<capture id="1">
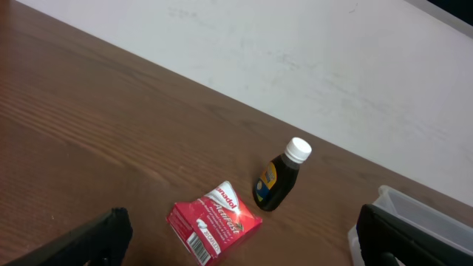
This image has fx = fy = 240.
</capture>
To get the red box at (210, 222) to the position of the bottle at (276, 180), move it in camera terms 80 millimeters right, 29 millimeters up and 71 millimeters forward.
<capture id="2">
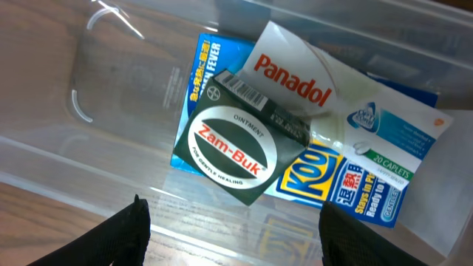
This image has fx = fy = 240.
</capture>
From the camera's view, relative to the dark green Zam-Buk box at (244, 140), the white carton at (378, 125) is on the right.
